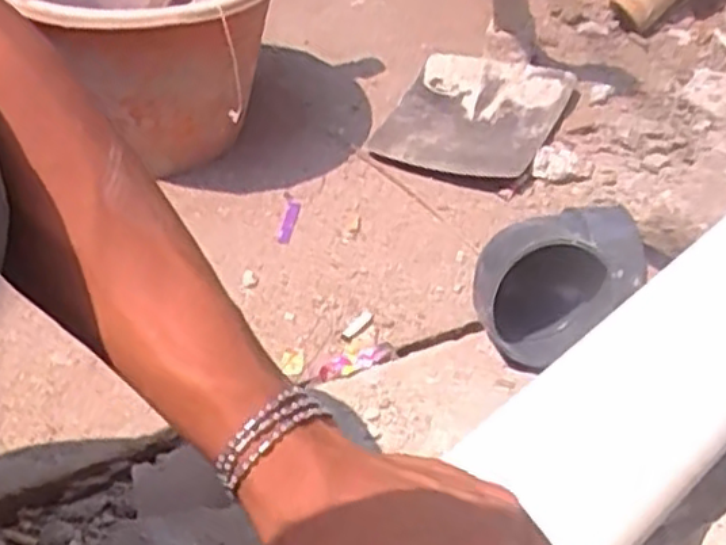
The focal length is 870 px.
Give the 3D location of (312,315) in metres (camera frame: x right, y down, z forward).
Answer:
(-0.042, 0.035, 0.717)

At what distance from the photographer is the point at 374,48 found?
3.295ft

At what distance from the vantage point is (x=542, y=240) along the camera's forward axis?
628 mm

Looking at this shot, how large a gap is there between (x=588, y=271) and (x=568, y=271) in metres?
0.014

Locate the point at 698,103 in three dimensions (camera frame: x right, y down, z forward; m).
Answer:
(0.343, -0.173, 0.906)

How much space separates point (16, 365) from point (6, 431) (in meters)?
0.066

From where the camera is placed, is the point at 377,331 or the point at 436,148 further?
the point at 436,148

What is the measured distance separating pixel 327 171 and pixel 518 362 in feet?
0.984

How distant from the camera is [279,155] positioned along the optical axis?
0.856 metres

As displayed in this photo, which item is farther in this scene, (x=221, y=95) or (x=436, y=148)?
(x=436, y=148)

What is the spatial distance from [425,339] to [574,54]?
1.586 feet

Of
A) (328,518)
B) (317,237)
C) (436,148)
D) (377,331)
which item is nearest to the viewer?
(328,518)

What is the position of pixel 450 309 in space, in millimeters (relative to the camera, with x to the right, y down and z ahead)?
(72, 31, 720)

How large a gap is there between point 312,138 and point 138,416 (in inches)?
14.67

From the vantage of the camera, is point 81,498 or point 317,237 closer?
point 81,498

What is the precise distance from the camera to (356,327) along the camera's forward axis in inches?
27.92

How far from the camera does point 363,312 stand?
28.42 inches

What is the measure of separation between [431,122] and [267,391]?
0.618m

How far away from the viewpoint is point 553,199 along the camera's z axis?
0.827m

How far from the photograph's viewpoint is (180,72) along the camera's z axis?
0.727 meters

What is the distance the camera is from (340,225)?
2.612 ft

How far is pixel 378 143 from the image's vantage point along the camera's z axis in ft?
2.817

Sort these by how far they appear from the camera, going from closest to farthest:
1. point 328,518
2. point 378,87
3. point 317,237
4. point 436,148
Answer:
point 328,518 < point 317,237 < point 436,148 < point 378,87
